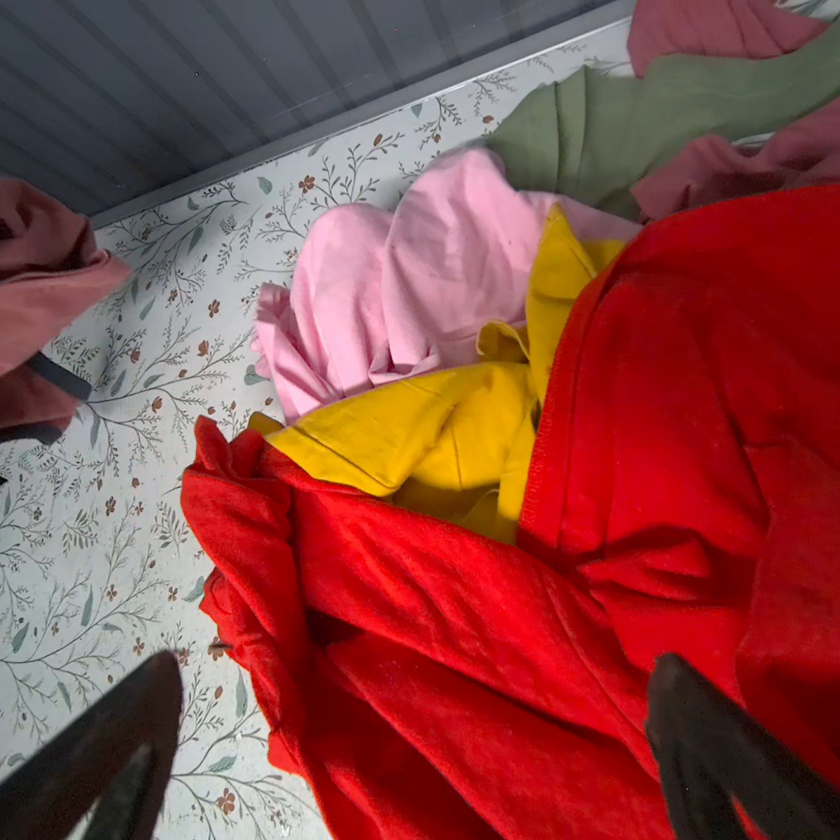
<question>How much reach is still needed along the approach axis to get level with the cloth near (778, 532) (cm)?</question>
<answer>The forward distance from the fingertips along the gripper's axis to the cloth near (778, 532) is 4.8 centimeters.</answer>
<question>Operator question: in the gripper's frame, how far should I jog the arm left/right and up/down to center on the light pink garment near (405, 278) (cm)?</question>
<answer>In the gripper's frame, pointing the fingers straight at the light pink garment near (405, 278) calls for a shift of 0.3 centimeters to the left and 2.7 centimeters up.</answer>
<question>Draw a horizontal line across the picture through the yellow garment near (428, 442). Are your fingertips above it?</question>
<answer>No.</answer>
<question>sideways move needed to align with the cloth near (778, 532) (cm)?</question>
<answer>With respect to the gripper tips, the lateral displacement of the cloth near (778, 532) is 11.1 centimeters to the right.</answer>
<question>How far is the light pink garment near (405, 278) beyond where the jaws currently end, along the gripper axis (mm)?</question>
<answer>Projected onto the approach axis, the distance from the fingertips to the light pink garment near (405, 278) comes to 219 millimeters.</answer>
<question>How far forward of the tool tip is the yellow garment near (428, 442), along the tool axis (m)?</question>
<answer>The gripper's remaining advance to be level with the yellow garment near (428, 442) is 0.145 meters.</answer>
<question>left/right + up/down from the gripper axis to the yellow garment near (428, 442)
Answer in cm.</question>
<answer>To center the yellow garment near (428, 442) on the tool axis, the gripper moves 0.9 centimeters to the right and 3.4 centimeters down.</answer>
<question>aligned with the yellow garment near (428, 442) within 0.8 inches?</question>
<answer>no</answer>
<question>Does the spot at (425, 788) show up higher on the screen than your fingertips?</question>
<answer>No.</answer>
